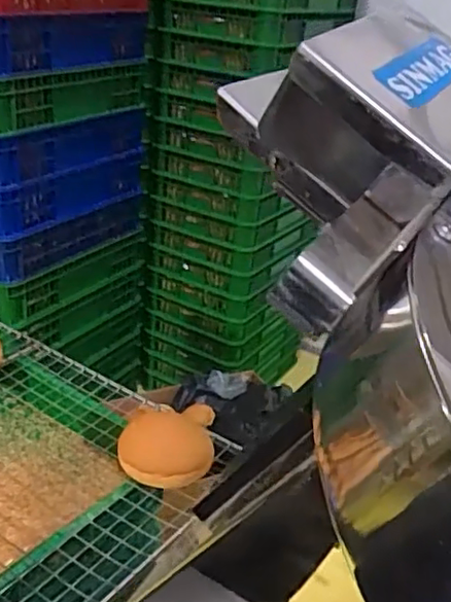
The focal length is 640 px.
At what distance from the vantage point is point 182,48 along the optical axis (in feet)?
6.145

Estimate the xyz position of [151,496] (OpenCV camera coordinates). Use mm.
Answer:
(-90, 240, 780)

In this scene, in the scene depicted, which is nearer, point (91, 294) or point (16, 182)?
point (16, 182)

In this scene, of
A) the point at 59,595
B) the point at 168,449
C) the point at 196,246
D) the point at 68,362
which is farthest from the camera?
the point at 196,246

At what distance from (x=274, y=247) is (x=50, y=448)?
1246mm

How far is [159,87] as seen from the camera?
192.1 cm

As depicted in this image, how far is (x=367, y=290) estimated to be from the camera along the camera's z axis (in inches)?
10.60

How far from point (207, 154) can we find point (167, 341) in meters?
0.704

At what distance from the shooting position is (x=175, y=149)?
2.013 m

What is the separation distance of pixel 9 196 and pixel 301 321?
4.796 ft

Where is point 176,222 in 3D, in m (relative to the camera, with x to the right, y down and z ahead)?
(-0.163, -0.260, 2.134)

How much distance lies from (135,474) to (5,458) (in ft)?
0.789

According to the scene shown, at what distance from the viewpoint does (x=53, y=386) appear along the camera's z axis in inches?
38.21

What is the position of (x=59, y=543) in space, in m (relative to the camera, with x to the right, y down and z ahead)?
(-0.185, 0.271, 0.705)

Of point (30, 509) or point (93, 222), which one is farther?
point (93, 222)

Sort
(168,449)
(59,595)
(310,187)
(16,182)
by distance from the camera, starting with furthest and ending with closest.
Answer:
(16,182)
(168,449)
(59,595)
(310,187)

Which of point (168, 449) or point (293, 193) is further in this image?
point (168, 449)

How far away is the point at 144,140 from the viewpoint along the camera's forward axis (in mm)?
2003

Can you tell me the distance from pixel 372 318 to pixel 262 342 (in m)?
1.917

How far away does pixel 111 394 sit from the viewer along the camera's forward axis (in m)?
0.963

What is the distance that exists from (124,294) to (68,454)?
1263 millimetres

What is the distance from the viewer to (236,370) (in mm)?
2194

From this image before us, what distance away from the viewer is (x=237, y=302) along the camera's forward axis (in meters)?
2.182
